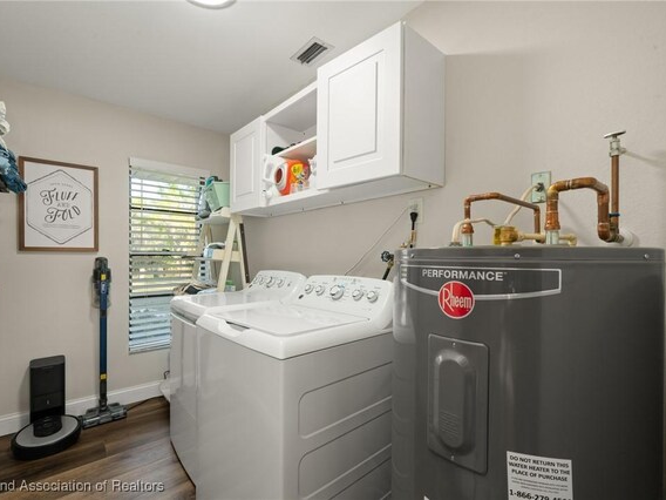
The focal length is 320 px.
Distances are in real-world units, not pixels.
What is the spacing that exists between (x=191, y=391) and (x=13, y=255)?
5.78 ft

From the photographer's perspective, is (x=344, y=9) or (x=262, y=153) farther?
(x=262, y=153)

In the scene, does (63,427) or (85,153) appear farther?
(85,153)

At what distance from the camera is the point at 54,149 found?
2.35 meters

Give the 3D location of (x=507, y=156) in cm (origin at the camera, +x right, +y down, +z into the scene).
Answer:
(71, -38, 134)

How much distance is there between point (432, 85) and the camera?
145cm

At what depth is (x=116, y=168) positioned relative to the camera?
8.59 ft

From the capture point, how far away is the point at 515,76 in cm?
132

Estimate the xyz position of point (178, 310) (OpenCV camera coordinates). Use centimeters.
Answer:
(-89, 35, 184)

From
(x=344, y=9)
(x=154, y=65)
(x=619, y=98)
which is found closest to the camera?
(x=619, y=98)

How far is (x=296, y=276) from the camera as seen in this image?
2077 millimetres

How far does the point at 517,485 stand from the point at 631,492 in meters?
0.21

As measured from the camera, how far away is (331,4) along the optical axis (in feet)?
5.23

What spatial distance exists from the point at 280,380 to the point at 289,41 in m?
1.83

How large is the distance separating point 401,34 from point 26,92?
265 centimetres

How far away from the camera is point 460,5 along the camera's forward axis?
4.93 feet

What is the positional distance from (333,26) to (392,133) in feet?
2.95

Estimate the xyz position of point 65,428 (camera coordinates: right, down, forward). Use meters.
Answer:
(-1.76, 1.17, 2.06)

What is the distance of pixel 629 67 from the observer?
1.05 m

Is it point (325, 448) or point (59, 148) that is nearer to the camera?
point (325, 448)

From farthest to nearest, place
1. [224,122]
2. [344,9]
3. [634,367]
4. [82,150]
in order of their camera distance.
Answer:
[224,122], [82,150], [344,9], [634,367]

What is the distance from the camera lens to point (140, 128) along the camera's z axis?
8.93 ft

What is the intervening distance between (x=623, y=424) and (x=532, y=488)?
0.21 meters
